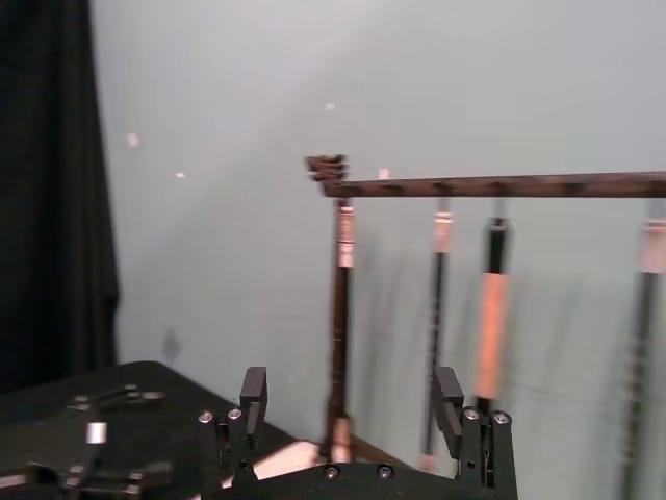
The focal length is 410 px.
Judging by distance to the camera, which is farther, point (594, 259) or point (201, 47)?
point (201, 47)

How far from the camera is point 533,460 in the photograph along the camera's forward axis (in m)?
0.382

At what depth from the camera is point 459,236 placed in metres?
0.437

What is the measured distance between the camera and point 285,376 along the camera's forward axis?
0.649 metres

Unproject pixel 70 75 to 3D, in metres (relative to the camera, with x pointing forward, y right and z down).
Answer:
(0.851, -0.555, -0.370)

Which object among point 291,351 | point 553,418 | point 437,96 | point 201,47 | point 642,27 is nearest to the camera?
point 642,27

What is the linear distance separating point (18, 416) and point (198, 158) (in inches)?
19.33

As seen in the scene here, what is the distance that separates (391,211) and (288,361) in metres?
0.298

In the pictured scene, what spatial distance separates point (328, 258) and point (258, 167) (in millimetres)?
202

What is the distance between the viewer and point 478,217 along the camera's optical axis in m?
0.420

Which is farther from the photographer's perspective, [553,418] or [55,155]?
[55,155]

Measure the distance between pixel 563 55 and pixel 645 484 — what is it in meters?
0.361

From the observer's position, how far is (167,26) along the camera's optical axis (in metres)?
0.817

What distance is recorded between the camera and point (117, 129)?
3.388 ft

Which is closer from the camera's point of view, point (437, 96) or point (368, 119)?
point (437, 96)

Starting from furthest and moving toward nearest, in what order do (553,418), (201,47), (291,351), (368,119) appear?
(201,47) > (291,351) > (368,119) > (553,418)

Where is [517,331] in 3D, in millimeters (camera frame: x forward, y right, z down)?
(389, 175, 77)

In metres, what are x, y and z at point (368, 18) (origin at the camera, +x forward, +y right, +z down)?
(0.486, 0.042, -0.279)

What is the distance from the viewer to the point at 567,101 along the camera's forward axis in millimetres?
354

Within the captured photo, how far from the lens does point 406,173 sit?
18.69 inches

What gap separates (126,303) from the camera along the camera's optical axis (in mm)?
1080

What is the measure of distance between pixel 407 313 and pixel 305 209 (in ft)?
0.698

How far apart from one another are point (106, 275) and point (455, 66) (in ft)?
2.911
